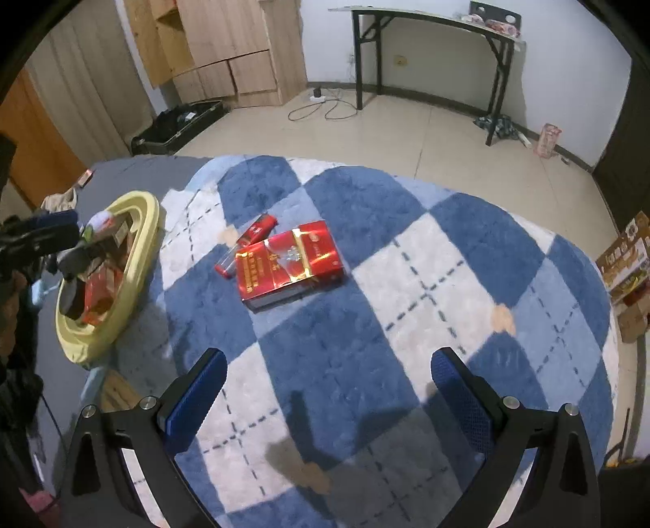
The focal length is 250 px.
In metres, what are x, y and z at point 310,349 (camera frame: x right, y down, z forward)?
(-0.014, 0.056, 0.186)

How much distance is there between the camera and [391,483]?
13.0cm

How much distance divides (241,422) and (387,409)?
0.373 feet

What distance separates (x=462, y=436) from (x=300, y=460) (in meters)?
0.122

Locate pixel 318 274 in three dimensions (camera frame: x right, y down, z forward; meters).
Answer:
(-0.008, -0.001, 0.186)

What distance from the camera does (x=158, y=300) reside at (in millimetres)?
229

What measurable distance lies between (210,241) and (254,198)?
69 millimetres

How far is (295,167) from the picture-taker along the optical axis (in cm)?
28.5

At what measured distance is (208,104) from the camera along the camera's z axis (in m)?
1.413

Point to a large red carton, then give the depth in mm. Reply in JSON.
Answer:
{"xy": [289, 260], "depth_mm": 193}

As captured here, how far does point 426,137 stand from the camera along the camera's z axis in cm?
110.9

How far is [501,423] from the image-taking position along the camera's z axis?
5.5 centimetres

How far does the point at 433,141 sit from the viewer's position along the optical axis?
1089 mm

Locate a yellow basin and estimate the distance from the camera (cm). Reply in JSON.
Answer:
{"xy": [146, 243], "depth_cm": 23.7}

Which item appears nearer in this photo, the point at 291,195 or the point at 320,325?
the point at 320,325

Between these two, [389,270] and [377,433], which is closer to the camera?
[377,433]

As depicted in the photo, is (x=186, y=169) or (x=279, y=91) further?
(x=279, y=91)

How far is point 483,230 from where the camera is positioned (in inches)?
8.26

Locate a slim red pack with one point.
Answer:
(252, 240)

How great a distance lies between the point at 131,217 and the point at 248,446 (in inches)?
13.72
